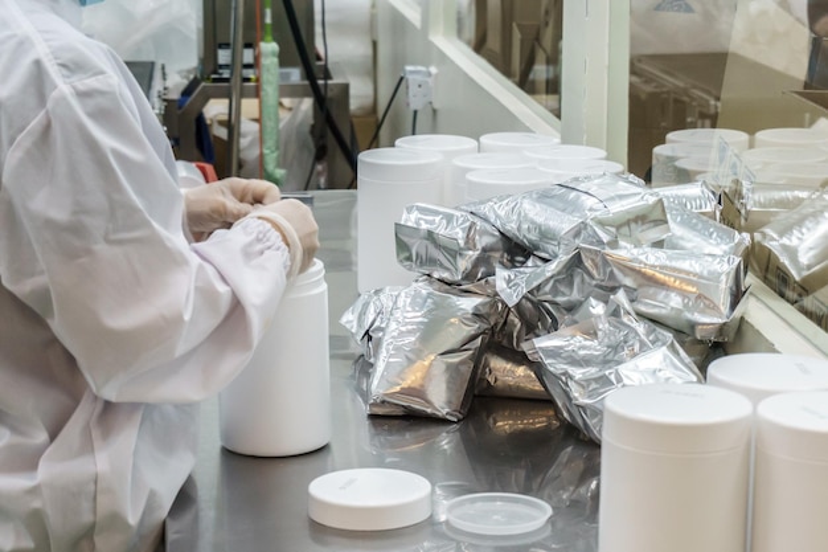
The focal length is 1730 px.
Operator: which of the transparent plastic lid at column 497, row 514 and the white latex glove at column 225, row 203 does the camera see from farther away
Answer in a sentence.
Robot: The white latex glove, it's more distant.
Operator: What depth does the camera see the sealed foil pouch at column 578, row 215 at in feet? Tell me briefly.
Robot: Approximately 5.6 feet.
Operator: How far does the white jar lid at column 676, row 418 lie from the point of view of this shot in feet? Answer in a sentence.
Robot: Its depth is about 4.2 feet.
